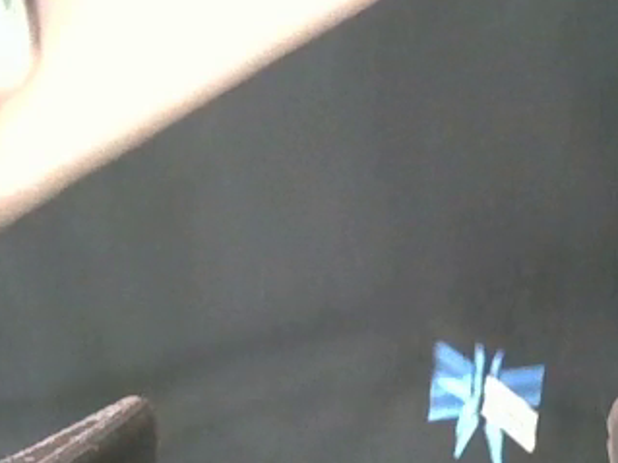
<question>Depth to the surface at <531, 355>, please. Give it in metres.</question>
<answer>Close to 0.291 metres.</answer>
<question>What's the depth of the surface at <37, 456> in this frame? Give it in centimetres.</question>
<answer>Estimated at 11.2 centimetres.</answer>
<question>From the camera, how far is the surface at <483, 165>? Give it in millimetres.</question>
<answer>Maybe 301 millimetres.</answer>
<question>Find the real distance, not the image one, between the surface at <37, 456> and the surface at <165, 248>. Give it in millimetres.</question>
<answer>approx 315 millimetres</answer>
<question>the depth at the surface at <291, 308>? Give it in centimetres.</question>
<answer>Close to 36.8 centimetres.</answer>
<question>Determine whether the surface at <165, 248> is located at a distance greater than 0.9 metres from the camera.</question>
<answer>no</answer>
